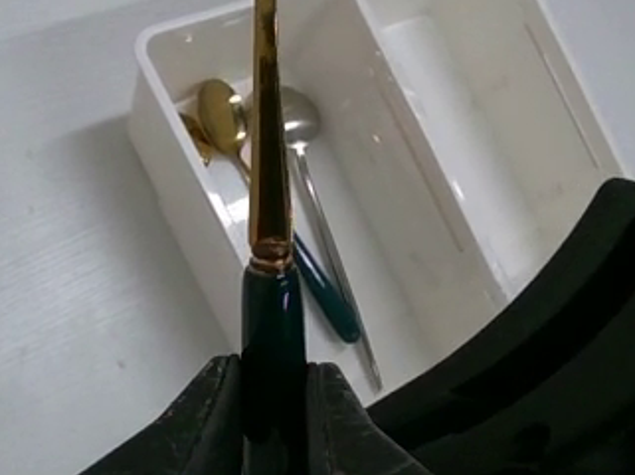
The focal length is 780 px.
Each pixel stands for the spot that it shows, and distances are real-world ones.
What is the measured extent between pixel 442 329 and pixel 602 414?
15.16 inches

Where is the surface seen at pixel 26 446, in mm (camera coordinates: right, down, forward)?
(-155, 111, 402)

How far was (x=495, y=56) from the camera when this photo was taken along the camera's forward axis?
1.866 ft

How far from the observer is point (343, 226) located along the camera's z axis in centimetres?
51.7

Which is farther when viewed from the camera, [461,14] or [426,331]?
[461,14]

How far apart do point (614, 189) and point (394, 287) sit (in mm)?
364

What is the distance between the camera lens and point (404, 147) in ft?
1.526

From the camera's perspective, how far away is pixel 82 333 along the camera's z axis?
432 millimetres

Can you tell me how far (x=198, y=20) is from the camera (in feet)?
1.343

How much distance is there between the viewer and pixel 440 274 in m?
0.486

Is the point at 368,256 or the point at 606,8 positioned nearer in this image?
the point at 368,256

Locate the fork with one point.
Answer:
[264,44]

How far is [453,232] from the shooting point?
45.9 cm

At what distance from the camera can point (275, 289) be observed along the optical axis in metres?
0.136

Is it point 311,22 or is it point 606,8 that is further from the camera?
point 606,8

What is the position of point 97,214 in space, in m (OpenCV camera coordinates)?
(-0.129, -0.013, 0.454)

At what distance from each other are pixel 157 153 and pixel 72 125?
67 millimetres

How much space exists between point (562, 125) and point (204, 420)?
0.487 m
